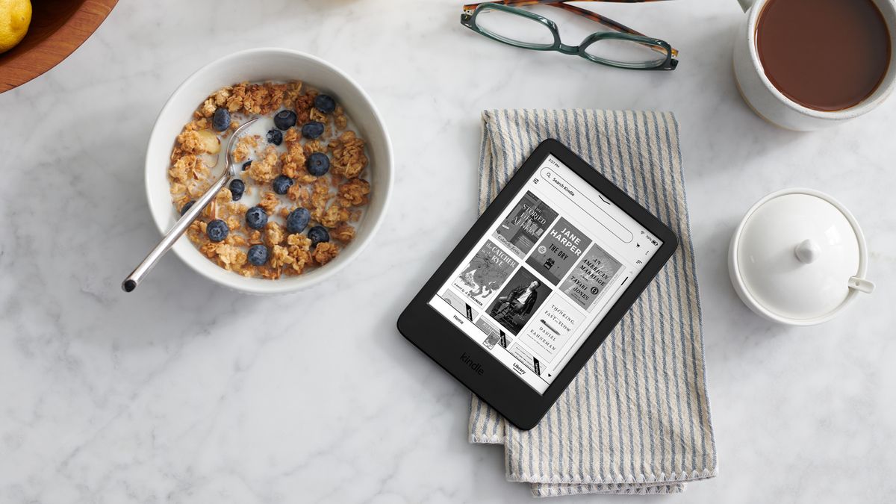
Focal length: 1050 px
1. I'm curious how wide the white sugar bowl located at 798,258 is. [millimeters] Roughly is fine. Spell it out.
Eighty-five millimetres.
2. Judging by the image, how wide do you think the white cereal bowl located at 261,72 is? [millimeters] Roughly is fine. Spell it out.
One hundred forty-nine millimetres.
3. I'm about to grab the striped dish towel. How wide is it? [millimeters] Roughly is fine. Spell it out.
One hundred fifty-five millimetres.
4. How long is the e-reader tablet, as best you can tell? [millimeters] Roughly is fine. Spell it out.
One hundred sixty millimetres.
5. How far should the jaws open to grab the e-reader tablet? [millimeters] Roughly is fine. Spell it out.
One hundred eleven millimetres.
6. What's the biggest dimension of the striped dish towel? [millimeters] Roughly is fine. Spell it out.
Two hundred forty-nine millimetres.
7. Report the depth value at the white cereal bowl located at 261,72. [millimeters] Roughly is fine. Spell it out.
Six hundred fifty-five millimetres.
